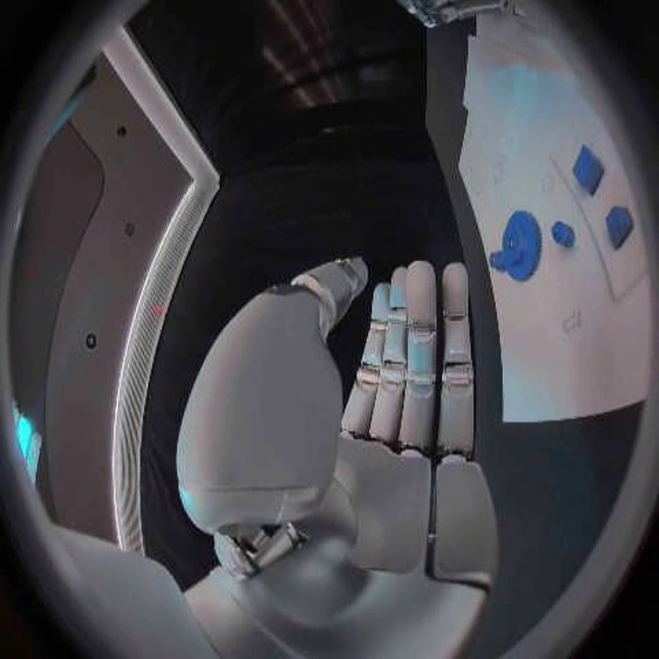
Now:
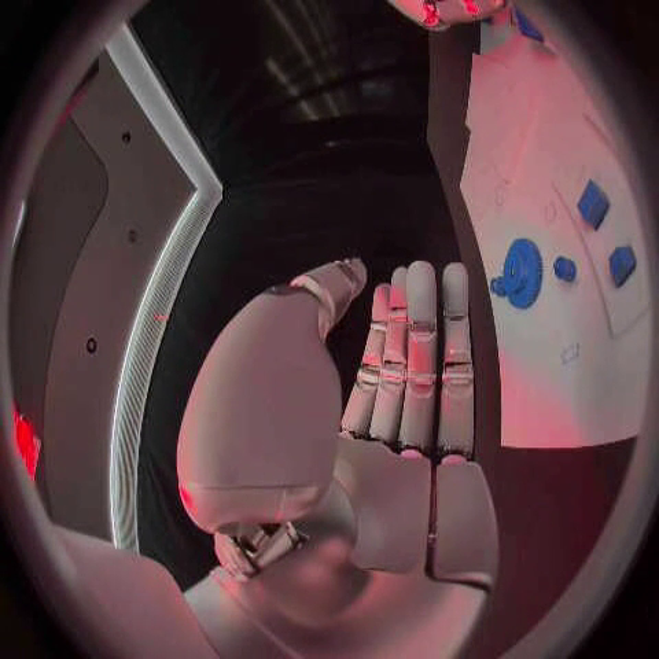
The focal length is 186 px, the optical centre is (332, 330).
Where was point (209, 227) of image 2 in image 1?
[207, 216]
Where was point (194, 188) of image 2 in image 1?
[191, 179]
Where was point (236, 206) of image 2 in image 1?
[234, 195]
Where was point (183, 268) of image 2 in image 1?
[181, 259]
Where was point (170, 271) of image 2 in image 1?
[168, 262]
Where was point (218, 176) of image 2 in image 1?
[215, 165]
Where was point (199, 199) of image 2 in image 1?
[196, 189]
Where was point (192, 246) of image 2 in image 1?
[190, 236]
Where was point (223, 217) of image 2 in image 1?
[220, 207]
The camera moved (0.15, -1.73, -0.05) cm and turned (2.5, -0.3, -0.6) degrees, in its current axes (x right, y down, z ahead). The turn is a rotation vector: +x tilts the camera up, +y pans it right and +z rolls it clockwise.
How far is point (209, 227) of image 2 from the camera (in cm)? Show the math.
In image 1: (207, 216)
Lens distortion: too large to triangulate
Depth by eye: about 137.4 cm
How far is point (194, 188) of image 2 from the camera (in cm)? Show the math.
In image 1: (191, 179)
Lens distortion: too large to triangulate
Depth by eye: about 124.3 cm
